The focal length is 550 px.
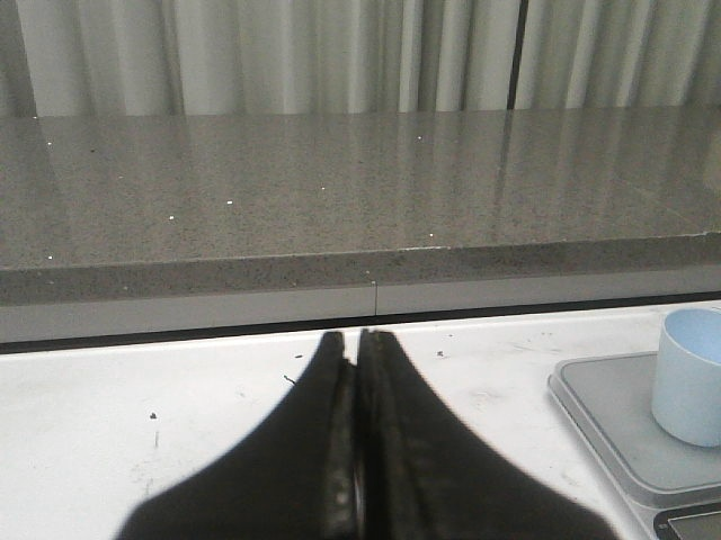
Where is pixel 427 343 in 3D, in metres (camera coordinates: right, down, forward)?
(0.071, 0.106, 0.591)

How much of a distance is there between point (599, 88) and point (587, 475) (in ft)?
3.306

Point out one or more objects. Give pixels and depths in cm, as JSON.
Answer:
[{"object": "scale", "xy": [608, 415], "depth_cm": 44.4}]

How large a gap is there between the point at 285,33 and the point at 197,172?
1.345 ft

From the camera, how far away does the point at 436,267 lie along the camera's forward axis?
1.955 ft

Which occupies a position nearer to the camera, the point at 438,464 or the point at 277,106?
the point at 438,464

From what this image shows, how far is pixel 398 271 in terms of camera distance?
59.2 cm

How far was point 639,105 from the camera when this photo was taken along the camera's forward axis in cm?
125.9

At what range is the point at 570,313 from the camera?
64.6 centimetres

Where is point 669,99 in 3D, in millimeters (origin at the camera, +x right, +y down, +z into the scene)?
(689, -326, 1246)

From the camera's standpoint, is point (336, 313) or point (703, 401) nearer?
point (703, 401)

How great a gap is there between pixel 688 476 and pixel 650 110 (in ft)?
3.213

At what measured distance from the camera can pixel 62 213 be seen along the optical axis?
66.0 centimetres

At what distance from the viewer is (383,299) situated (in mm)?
611

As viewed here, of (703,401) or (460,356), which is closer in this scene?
(703,401)

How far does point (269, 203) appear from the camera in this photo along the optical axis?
2.278 ft

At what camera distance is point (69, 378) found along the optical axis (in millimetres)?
538

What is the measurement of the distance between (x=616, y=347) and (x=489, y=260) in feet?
0.524
